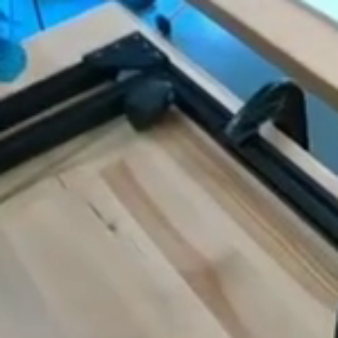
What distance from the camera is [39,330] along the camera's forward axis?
19.41 inches

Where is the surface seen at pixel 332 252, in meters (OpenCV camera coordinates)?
(0.108, 0.057, 0.506)

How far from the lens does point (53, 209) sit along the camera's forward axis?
1.910 ft

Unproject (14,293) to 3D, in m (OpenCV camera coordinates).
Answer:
(-0.113, 0.090, 0.521)

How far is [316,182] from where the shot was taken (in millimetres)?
532

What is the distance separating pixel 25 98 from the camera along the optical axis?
26.36 inches

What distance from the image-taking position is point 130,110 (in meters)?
0.632

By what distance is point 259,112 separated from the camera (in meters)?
0.581

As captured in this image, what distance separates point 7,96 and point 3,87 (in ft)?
0.111

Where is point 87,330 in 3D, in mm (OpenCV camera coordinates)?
(-56, 108, 487)

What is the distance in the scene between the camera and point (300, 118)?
2.036 feet

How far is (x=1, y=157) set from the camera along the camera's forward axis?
0.624 metres

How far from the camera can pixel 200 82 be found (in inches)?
26.02
